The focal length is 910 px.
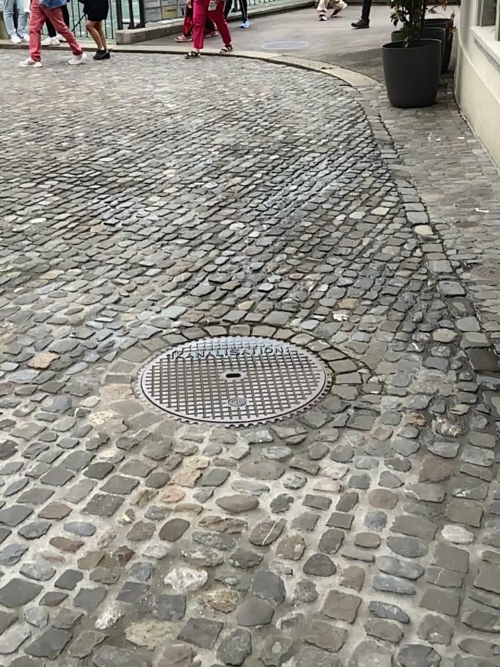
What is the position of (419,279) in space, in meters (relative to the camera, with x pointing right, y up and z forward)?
(0.78, 0.25, 4.17)

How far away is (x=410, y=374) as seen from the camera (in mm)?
3381

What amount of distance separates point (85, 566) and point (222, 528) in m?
0.38

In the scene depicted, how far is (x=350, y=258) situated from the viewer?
444cm

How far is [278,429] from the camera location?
3053 millimetres

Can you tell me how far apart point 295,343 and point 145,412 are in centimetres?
75

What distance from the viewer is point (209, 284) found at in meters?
4.19

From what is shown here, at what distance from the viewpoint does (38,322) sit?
3.84 metres

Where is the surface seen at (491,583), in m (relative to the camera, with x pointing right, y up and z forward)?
(0.61, -0.62, 2.35)

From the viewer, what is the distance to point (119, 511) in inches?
103

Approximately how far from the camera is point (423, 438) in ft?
9.79

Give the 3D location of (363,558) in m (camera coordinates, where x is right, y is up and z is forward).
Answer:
(0.30, -0.58, 2.43)

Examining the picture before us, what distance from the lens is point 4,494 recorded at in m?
2.71

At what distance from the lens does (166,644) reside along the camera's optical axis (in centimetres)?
216
